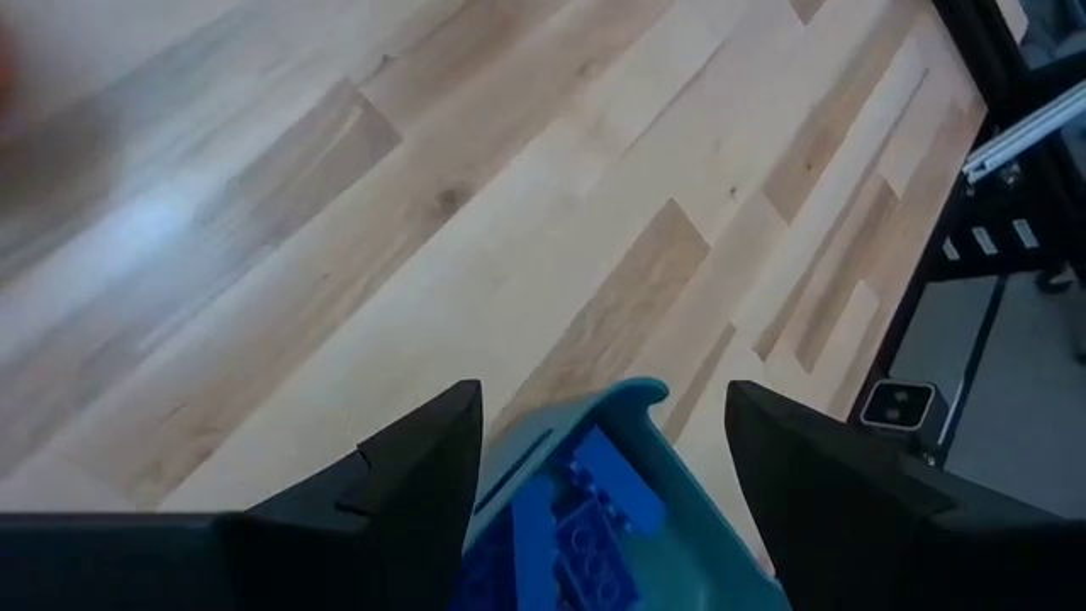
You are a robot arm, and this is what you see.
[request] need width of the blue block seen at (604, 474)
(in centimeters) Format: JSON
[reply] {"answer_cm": 2.3}
